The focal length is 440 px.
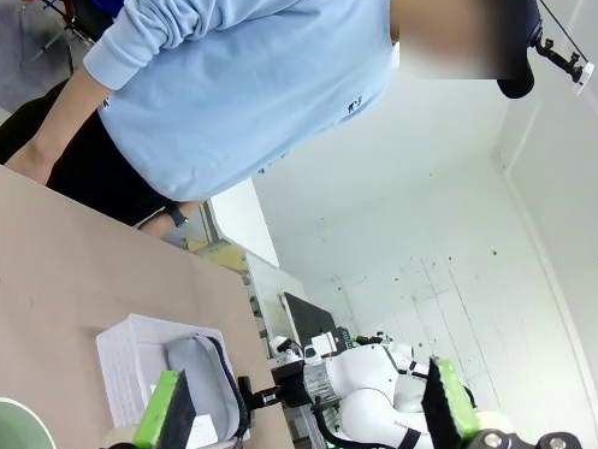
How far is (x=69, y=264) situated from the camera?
0.56 m

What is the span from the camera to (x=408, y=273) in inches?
125.55

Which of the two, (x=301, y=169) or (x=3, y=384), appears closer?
(x=3, y=384)

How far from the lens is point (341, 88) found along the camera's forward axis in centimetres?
72.3

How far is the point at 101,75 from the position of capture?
1.895ft

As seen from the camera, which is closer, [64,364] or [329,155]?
[64,364]

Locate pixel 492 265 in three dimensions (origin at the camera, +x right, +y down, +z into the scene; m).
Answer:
(1.447, 0.293, 3.026)

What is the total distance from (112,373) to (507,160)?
336.0cm

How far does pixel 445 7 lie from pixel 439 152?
266.9 centimetres

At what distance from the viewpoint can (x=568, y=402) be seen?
2.50m

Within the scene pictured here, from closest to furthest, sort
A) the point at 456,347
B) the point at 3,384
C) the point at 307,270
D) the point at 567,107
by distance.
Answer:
the point at 3,384
the point at 567,107
the point at 456,347
the point at 307,270

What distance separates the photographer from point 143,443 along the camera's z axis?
0.10m

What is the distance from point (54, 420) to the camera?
41.8cm

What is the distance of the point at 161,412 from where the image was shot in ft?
0.38

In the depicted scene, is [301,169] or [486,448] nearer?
[486,448]

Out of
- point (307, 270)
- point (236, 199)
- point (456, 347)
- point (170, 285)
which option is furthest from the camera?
point (307, 270)

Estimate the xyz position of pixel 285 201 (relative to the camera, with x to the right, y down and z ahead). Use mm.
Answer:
(-97, -169, 3216)

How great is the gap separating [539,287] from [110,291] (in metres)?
3.06

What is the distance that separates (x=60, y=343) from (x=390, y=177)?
9.770 feet

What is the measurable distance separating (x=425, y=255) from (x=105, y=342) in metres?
2.92

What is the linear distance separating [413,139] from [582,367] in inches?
81.58

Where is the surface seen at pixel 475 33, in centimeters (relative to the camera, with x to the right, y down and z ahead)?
(27.9, -30.0, 60.1)

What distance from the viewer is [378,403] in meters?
0.76
